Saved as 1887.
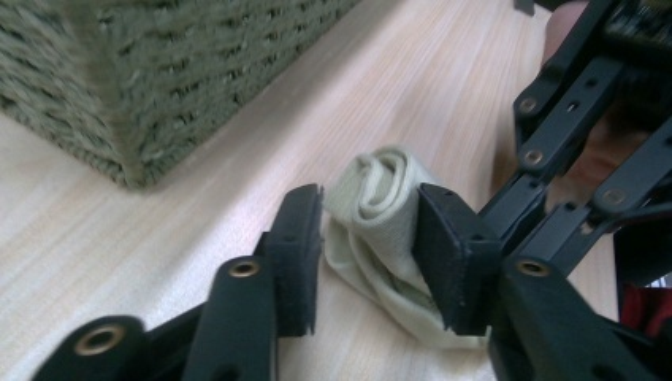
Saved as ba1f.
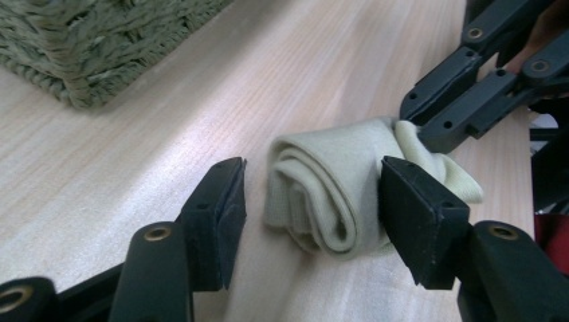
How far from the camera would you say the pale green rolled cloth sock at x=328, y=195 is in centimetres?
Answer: 8.4 cm
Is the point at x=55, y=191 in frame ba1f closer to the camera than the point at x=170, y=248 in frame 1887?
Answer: yes
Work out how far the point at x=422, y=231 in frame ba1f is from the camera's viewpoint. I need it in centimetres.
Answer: 6.9 cm
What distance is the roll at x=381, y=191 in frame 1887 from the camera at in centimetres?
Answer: 9.9 cm
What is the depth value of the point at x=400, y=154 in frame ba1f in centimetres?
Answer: 9.8 cm
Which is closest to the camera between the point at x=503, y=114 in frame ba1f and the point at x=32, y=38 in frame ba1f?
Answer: the point at x=32, y=38 in frame ba1f
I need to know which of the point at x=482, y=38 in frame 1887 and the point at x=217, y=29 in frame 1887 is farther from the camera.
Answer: the point at x=482, y=38 in frame 1887
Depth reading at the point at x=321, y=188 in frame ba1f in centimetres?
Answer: 8.4 cm
